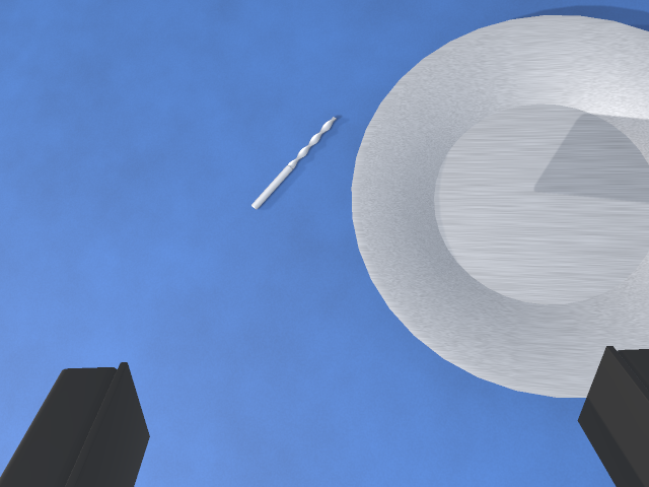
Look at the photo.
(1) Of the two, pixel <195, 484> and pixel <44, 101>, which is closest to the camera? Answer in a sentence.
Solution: Of pixel <44, 101> and pixel <195, 484>, the one nearer the lens is pixel <195, 484>.
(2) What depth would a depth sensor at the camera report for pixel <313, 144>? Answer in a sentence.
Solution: Pixel <313, 144> lies at roughly 22.2 centimeters from the camera.
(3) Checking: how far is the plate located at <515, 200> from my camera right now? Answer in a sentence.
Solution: From the viewpoint of this photo, the plate located at <515, 200> is 19.7 centimeters away.
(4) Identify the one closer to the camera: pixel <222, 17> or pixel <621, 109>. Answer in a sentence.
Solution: When pixel <222, 17> and pixel <621, 109> are compared by distance to the camera, the closer is pixel <621, 109>.
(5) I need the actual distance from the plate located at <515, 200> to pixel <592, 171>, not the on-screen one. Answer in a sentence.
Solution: Taking depth into account, the plate located at <515, 200> and pixel <592, 171> are 3.2 centimeters apart.
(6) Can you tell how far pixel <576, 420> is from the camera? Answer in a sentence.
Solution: Pixel <576, 420> is at a depth of 17.8 centimeters.
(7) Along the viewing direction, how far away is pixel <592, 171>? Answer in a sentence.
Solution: Pixel <592, 171> sits 19.4 centimeters from the camera.
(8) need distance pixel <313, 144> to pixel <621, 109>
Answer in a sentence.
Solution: The real-world distance between pixel <313, 144> and pixel <621, 109> is approximately 12.8 centimeters.
